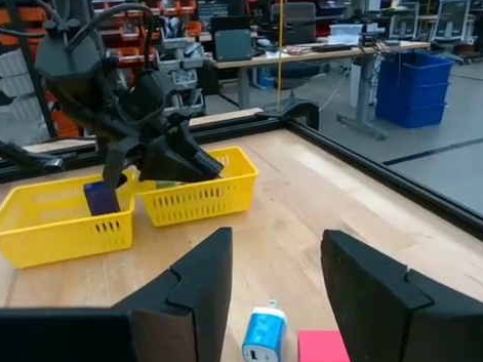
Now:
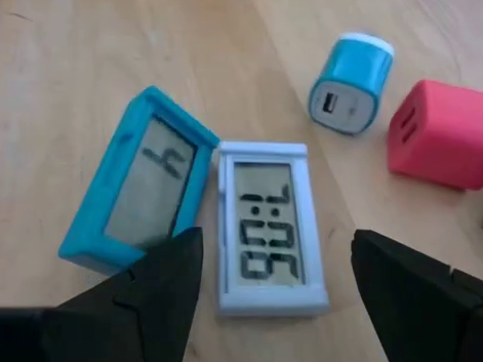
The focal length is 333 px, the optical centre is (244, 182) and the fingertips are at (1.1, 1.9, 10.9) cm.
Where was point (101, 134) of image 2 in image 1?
out of view
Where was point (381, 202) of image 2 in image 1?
out of view
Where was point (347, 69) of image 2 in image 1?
[258, 335]
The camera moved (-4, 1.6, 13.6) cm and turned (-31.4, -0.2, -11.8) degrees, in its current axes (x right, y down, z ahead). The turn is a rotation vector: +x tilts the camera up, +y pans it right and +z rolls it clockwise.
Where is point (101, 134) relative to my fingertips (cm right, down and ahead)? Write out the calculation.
Match in image 1: out of view, so can't triangulate
Estimated depth ≈ 14.0 cm
Right of the camera = (x − centre x) × depth ÷ focal length = (101 − 244) × 14.0 ÷ 333 = -6.0 cm
Down from the camera = (y − centre y) × depth ÷ focal length = (134 − 182) × 14.0 ÷ 333 = -2.0 cm
From the fingertips = (right, down, depth) − fingertips = (-6.0, -2.0, 14.0) − (1.1, 1.9, 10.9) = (-7.1, -3.9, 3.1) cm
Between the fingers? no
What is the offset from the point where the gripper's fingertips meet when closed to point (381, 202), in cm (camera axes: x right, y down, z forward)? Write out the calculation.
Match in image 1: out of view, so can't triangulate
Estimated depth ≈ 14.0 cm
Right of the camera = (x − centre x) × depth ÷ focal length = (381 − 244) × 14.0 ÷ 333 = 5.8 cm
Down from the camera = (y − centre y) × depth ÷ focal length = (202 − 182) × 14.0 ÷ 333 = 0.8 cm
From the fingertips = (right, down, depth) − fingertips = (5.8, 0.8, 14.0) − (1.1, 1.9, 10.9) = (4.7, -1.1, 3.1) cm
Between the fingers? no
